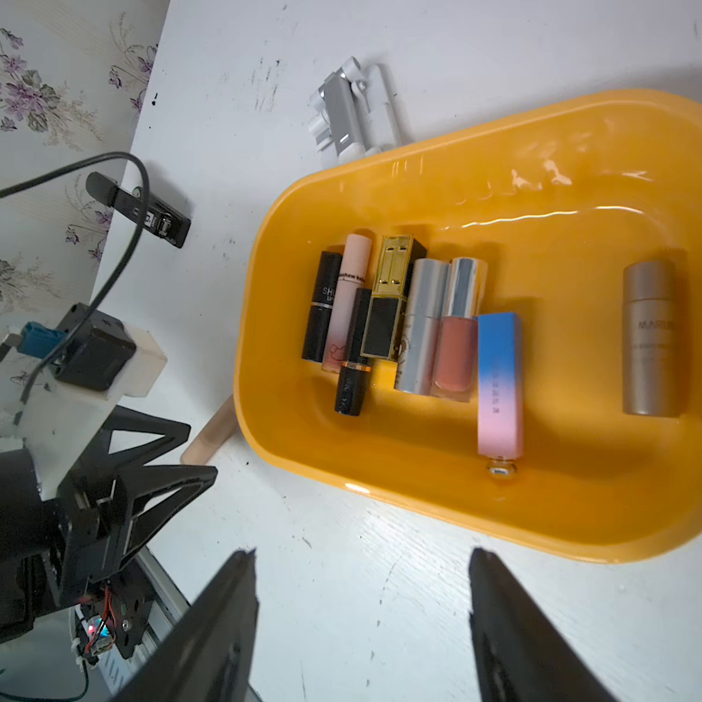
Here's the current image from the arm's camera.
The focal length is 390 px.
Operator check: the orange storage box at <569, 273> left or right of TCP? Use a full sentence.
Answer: The side of the gripper that the orange storage box at <569, 273> is on is the right.
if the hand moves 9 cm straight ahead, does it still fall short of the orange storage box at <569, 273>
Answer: Yes
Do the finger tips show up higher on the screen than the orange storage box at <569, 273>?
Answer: No.
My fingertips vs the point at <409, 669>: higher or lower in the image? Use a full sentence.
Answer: The fingertips are higher in the image.
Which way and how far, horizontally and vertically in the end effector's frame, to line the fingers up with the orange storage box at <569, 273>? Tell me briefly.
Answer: Shift 11.1 cm right and 2.8 cm up.
